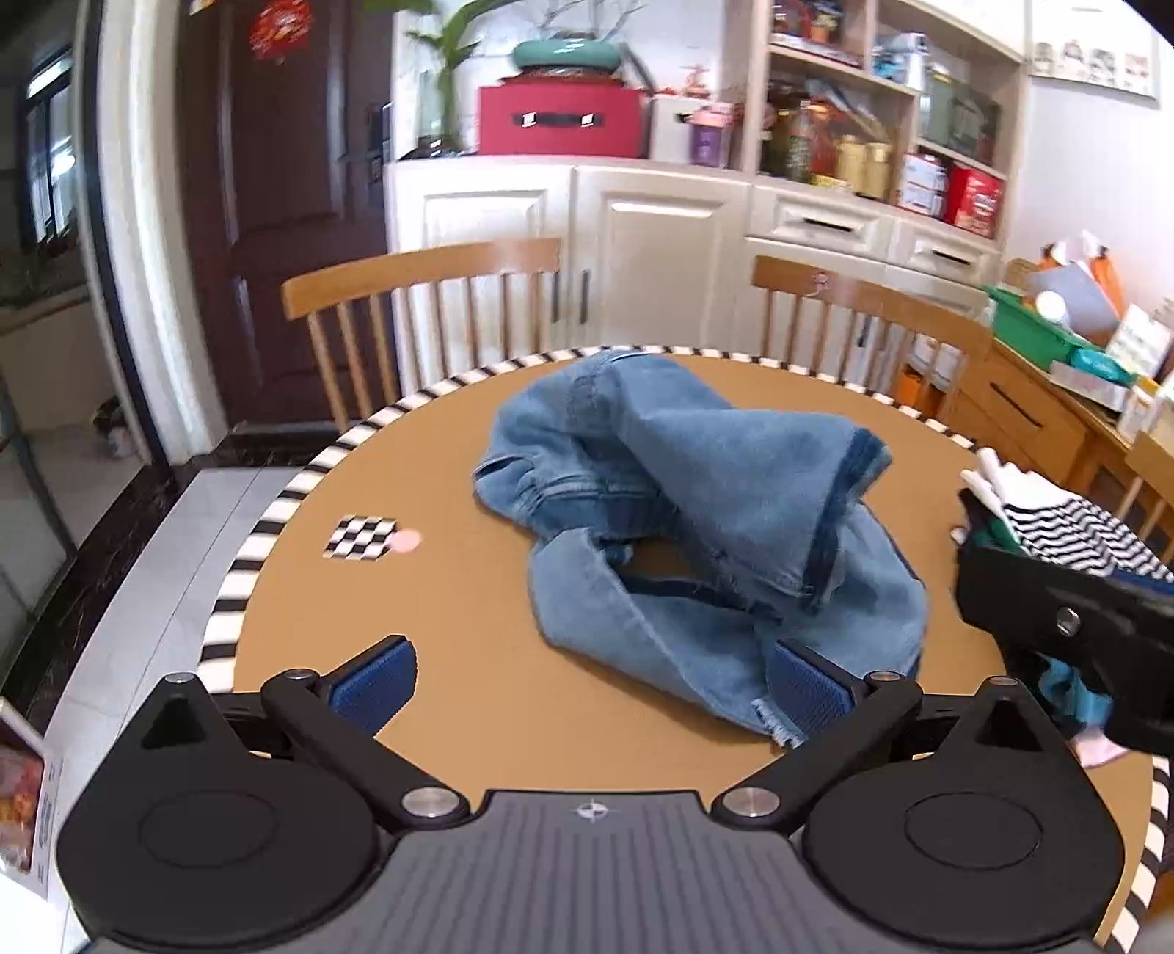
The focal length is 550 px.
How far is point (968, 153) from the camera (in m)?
1.07
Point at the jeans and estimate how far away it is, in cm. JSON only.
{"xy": [705, 514], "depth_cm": 33.3}
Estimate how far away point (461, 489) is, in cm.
47.5
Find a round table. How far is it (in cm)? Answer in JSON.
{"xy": [456, 661], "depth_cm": 32.3}
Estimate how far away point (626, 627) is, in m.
0.32
